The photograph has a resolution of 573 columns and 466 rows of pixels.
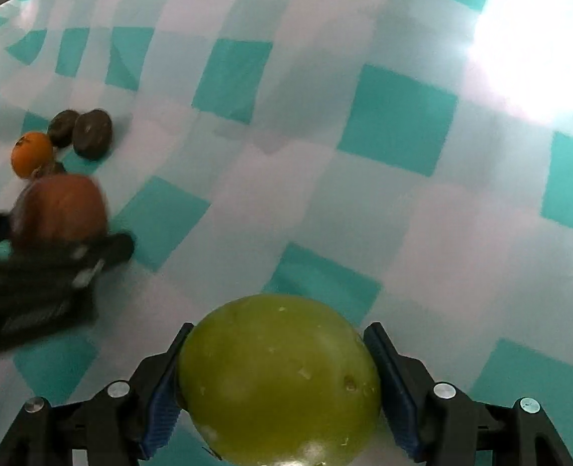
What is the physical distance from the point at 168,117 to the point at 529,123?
0.25 meters

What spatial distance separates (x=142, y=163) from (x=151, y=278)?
0.308 ft

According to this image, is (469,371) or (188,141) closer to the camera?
(469,371)

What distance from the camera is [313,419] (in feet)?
0.23

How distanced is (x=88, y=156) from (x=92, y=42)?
0.462 feet

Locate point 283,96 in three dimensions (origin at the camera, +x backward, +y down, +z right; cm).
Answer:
(-18.7, -8.8, -0.2)

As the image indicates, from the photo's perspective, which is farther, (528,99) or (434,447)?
(528,99)

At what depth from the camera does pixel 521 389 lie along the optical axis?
11.3cm

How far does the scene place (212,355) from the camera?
0.08m

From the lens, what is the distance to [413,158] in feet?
0.51

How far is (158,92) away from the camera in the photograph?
220 mm

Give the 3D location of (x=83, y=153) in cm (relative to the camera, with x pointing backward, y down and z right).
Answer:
(-21.3, -6.9, -16.9)

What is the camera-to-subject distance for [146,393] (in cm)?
7.1

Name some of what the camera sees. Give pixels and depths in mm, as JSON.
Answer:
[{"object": "green fruit", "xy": [281, 388], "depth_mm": 73}]

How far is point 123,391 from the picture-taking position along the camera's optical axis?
0.07m

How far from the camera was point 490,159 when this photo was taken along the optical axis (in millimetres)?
133

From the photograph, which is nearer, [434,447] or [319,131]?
[434,447]

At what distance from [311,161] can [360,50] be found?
77 mm
